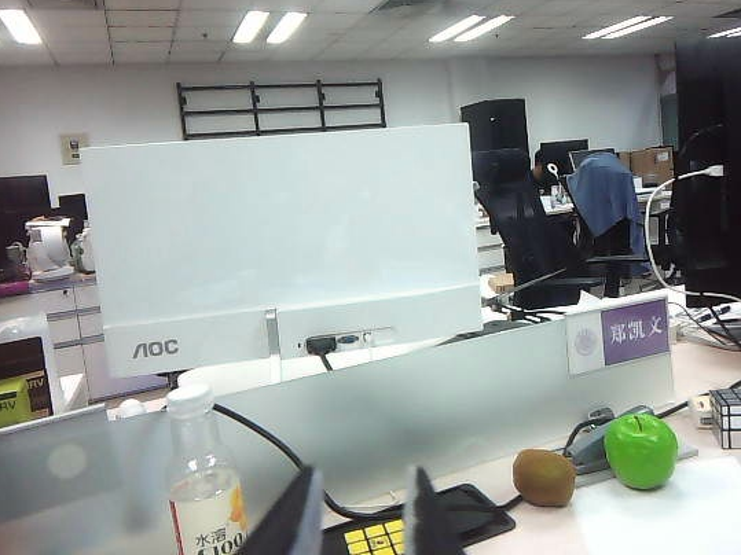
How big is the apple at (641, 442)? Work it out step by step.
True size: about 8.0 cm
Endpoints: (641, 414), (641, 488)
Apparent size = 488 - 414 = 74 px
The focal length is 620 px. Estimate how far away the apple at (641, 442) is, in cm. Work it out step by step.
Depth = focal length * true size / apparent size = 620 * 8.0 / 74 = 67.0 cm
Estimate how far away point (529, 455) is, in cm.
71.4
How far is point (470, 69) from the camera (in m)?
6.675
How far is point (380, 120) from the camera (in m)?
6.644
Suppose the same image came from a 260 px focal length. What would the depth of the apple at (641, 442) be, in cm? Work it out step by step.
Depth = focal length * true size / apparent size = 260 * 8.0 / 74 = 28.1 cm
